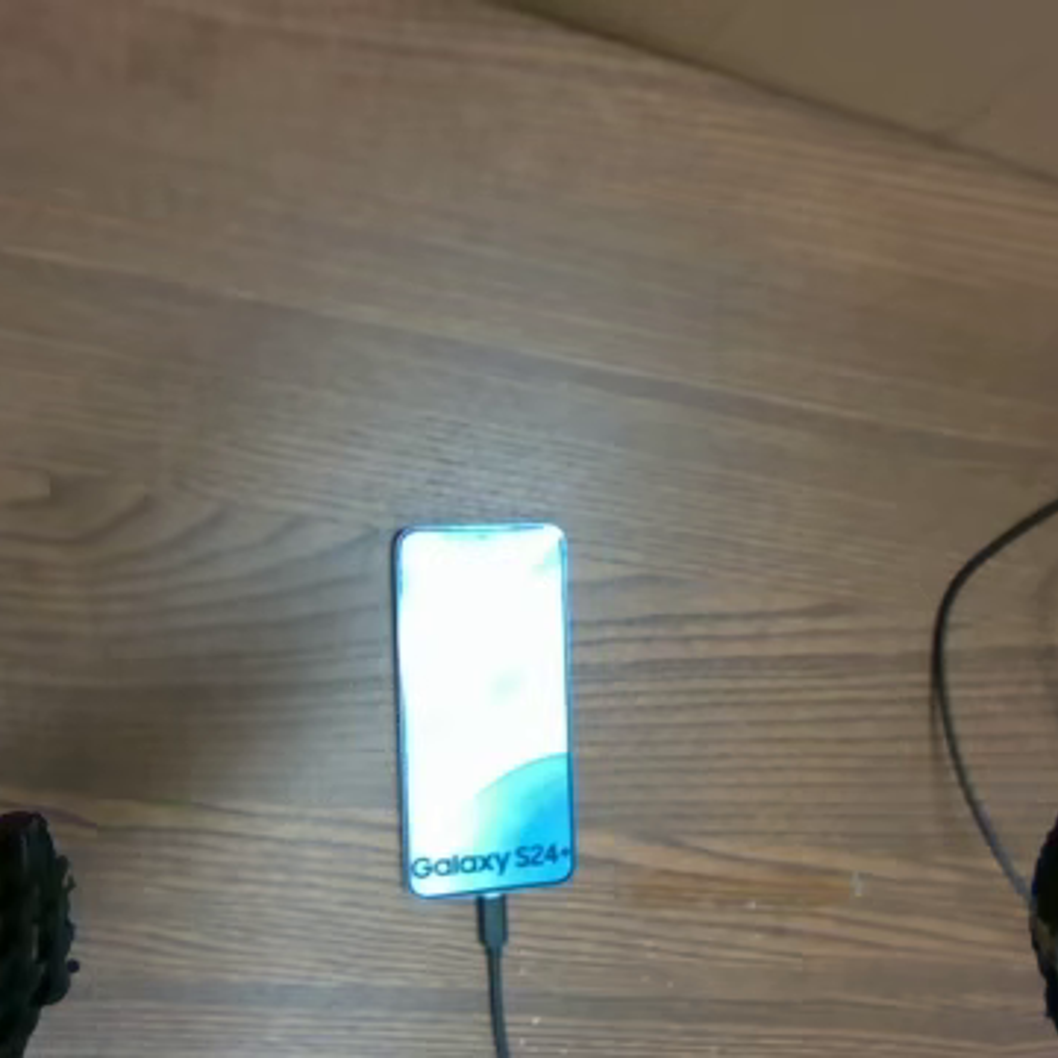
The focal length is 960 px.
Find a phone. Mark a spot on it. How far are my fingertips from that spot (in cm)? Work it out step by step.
Where the fingertips would meet: at (513, 869), depth ≈ 9.5 cm
Phone: at (483, 689), depth ≈ 41.5 cm
Forward = object depth - fingertip depth = 41.5 - 9.5 = 32.0 cm
Right of the fingertips ≈ -1.6 cm
Down from the fingertips ≈ 3.5 cm
Distance = sqrt(forward^2 + right^2 + down^2) = sqrt(32.0^2 + (-1.6)^2 + 3.5^2) = 32.2 cm
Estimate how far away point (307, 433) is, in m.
0.410
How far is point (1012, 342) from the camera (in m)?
0.518
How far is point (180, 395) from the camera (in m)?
0.397
